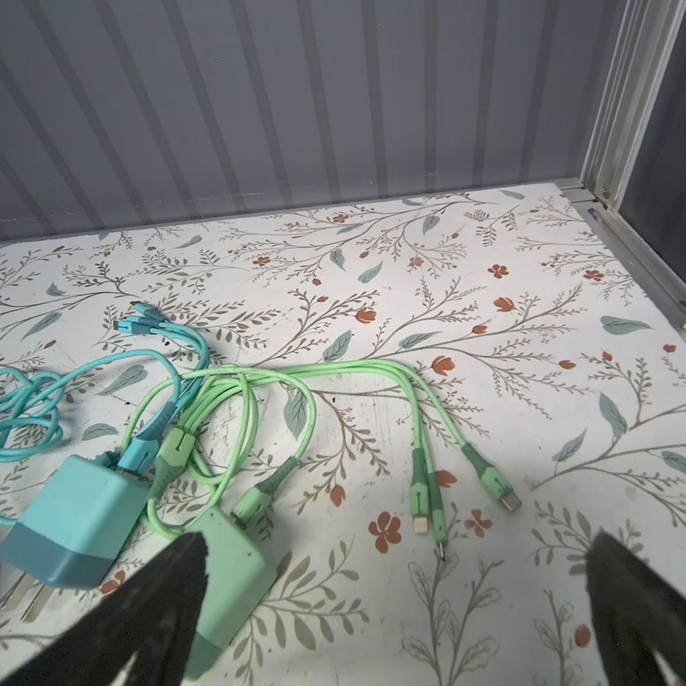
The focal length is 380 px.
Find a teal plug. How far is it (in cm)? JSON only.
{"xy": [63, 544], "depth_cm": 16.9}
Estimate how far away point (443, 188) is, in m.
0.462
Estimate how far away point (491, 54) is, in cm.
37.5
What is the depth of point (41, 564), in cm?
16.5
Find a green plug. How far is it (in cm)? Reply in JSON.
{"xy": [494, 482], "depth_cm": 19.6}
